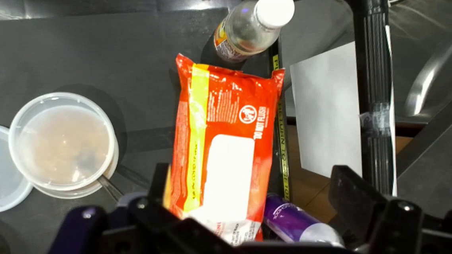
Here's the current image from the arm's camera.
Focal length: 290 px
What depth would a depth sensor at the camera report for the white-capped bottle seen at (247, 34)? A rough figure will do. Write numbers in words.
thirteen inches
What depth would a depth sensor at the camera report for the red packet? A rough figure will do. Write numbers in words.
fifteen inches
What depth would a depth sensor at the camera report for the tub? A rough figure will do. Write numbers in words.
fourteen inches
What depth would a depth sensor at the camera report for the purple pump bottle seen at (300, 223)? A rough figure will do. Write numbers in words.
thirteen inches
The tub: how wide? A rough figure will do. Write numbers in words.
five inches
